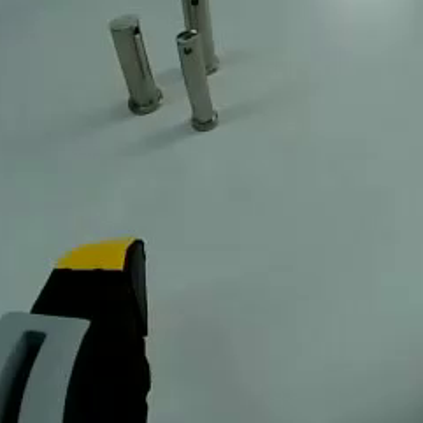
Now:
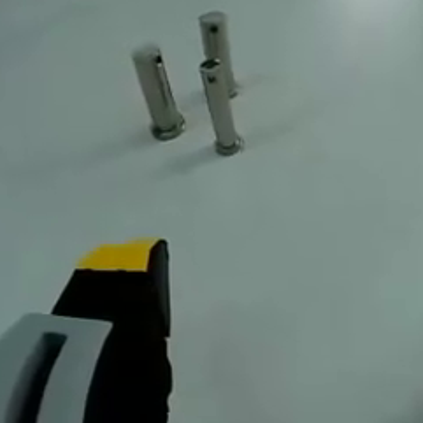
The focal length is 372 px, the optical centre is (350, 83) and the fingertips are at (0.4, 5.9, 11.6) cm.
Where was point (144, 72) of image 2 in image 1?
[122, 44]
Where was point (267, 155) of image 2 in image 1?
[248, 131]
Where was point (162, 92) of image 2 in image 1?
[140, 64]
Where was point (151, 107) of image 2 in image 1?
[129, 80]
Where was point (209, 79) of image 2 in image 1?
[186, 51]
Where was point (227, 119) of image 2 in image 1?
[204, 93]
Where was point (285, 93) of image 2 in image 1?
[271, 71]
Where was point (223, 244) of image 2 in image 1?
[199, 222]
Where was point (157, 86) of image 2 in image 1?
[134, 59]
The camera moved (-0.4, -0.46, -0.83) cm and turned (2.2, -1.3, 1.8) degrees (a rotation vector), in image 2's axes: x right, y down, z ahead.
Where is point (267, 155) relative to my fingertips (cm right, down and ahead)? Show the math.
Match in image 1: (248, 131)
Lens distortion: small
With the camera's turn undone = (248, 131) rotated by (-2.2, 1.3, -1.8) degrees = (258, 148)
Shift in x = 258 − 267 = -9 px, too small to triangulate
Depth ≈ 22.8 cm
Right of the camera ≈ -5.2 cm
Down from the camera ≈ 4.6 cm
Offset = (right, down, depth) − fingertips = (-5.2, 4.6, 22.8) − (0.4, 5.9, 11.6) = (-5.6, -1.3, 11.2) cm
Between the fingers? no
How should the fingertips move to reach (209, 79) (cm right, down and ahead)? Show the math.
Match in image 1: (186, 51)
Lens distortion: too large to triangulate
Depth ≈ 19.6 cm
Right of the camera ≈ -7.8 cm
Down from the camera ≈ -0.2 cm
Offset = (right, down, depth) − fingertips = (-7.8, -0.2, 19.6) − (0.4, 5.9, 11.6) = (-8.2, -6.1, 8.0) cm
Between the fingers? no
